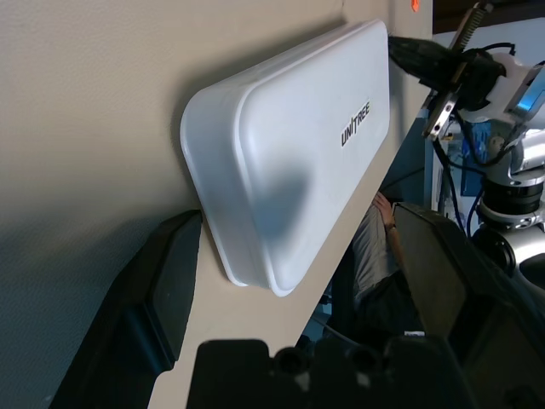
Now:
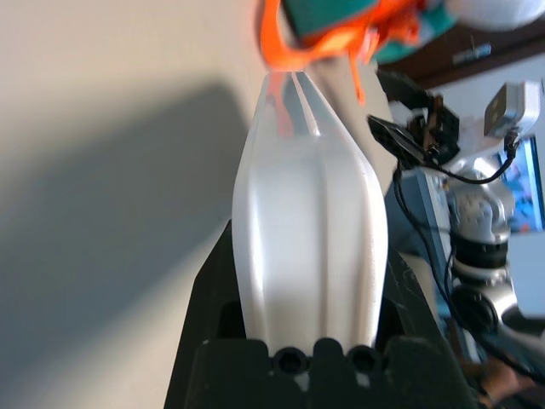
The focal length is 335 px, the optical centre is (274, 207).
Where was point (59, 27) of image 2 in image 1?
out of view
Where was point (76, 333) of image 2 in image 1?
[87, 191]
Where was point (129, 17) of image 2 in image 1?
out of view
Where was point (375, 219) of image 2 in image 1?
moved
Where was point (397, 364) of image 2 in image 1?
on the gripper
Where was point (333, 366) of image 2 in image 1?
on the gripper
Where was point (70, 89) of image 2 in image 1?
out of view
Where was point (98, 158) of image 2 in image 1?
out of view
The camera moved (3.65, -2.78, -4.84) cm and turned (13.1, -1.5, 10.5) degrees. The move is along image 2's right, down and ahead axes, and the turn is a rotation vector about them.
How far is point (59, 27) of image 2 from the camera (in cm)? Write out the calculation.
In image 1: out of view, so can't triangulate
Depth by eye ≈ 15.5 cm
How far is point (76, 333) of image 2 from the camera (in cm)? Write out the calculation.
In image 1: (87, 191)
Lens distortion: small
With the camera's turn undone = (87, 191) rotated by (-13.1, 1.5, -10.5) degrees = (101, 302)
Shift in y = 302 - 333 = -31 px
Pixels from centre = 302 - 207 = 95 px
Depth = (focal length * move down - pixels from centre * move ahead) / shift = (335 * (-2.78) - 95 * (-4.84)) / (-31) = (-931.3 - (-459.8)) / (-31) = -471.5 / (-31) = 15.2 cm
